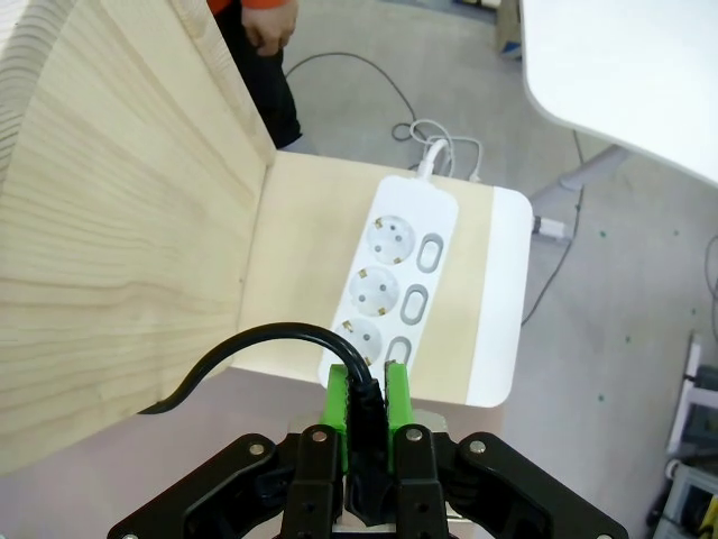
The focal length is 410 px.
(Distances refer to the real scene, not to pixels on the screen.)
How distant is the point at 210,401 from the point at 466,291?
0.28m

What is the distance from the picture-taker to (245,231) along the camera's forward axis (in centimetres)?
32.0

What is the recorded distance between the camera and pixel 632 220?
4.376ft

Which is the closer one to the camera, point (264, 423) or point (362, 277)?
point (362, 277)

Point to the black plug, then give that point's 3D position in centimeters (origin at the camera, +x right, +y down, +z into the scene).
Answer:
(361, 410), at (0.1, 4.4, 13.2)

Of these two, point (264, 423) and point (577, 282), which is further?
point (577, 282)

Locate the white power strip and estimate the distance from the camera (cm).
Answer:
[393,286], 31.0 cm

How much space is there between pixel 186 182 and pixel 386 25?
5.018 feet

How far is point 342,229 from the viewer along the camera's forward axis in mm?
352

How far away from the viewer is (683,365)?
4.234ft

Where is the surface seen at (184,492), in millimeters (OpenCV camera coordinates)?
(-41, 50, 80)

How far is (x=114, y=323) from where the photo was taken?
14.8 centimetres

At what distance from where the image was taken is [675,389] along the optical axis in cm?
128.2

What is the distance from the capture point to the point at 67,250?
0.363ft

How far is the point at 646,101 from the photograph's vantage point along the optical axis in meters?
0.44

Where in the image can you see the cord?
(264, 338)

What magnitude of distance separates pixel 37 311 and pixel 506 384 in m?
0.34

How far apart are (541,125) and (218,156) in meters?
1.46

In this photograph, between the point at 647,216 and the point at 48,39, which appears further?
the point at 647,216

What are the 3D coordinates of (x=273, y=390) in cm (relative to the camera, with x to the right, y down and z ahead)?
(-8.6, 11.1, 39.1)
